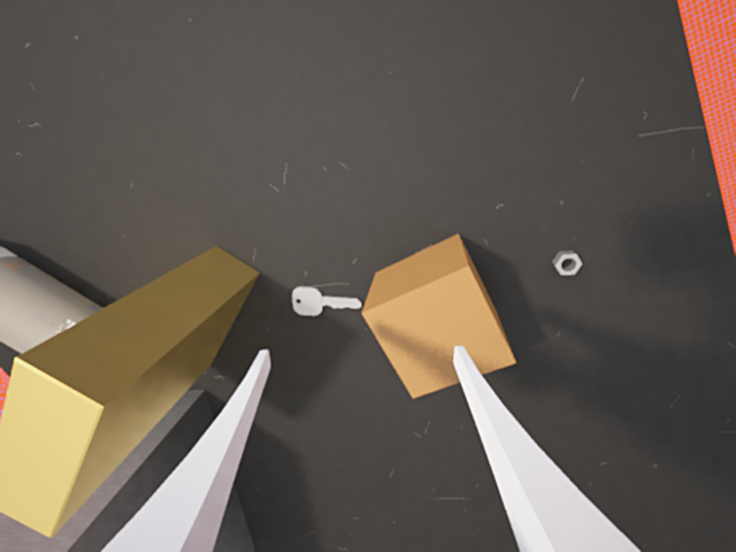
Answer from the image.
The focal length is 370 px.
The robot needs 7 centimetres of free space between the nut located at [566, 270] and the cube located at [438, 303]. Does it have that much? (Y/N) N
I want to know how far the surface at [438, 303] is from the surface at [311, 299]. 11 centimetres
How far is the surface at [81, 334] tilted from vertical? 0°
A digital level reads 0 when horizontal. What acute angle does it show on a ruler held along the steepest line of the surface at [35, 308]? 55°
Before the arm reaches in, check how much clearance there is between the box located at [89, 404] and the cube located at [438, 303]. 8 centimetres
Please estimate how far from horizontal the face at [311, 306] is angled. 0°
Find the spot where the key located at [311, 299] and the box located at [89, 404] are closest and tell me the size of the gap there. 3 centimetres
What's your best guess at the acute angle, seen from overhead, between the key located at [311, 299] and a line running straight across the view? 0°
